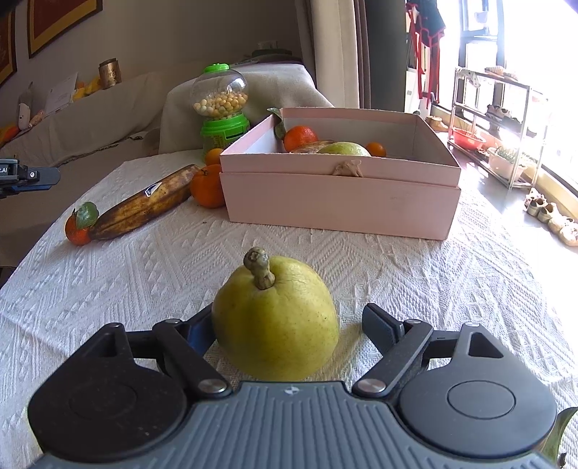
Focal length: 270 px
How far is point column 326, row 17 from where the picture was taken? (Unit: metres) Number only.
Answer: 0.414
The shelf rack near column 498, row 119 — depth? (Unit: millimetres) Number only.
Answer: 1353
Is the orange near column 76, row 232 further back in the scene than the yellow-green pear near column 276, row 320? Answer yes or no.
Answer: Yes.
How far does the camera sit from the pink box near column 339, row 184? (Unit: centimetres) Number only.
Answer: 19.9
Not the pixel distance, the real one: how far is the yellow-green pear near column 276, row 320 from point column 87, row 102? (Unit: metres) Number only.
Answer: 1.414
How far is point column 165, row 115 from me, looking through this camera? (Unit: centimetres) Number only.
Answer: 40.0
